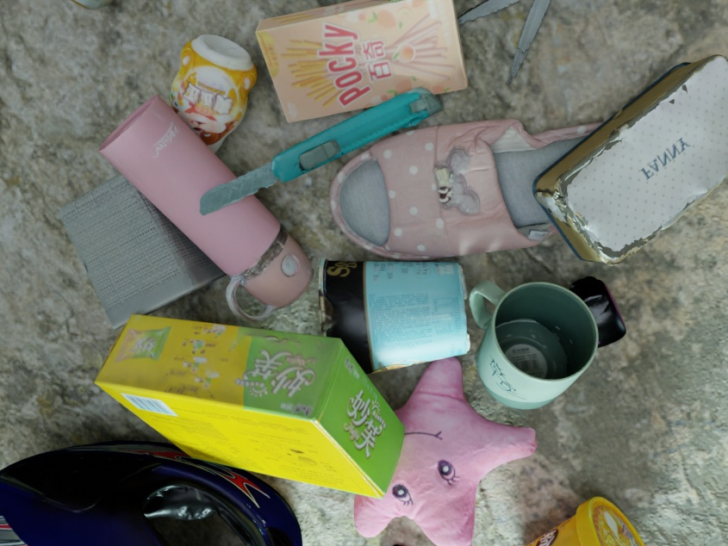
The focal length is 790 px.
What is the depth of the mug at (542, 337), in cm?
65.9
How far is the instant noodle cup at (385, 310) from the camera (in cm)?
67.8
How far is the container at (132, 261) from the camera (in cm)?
69.7
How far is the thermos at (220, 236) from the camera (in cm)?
65.9
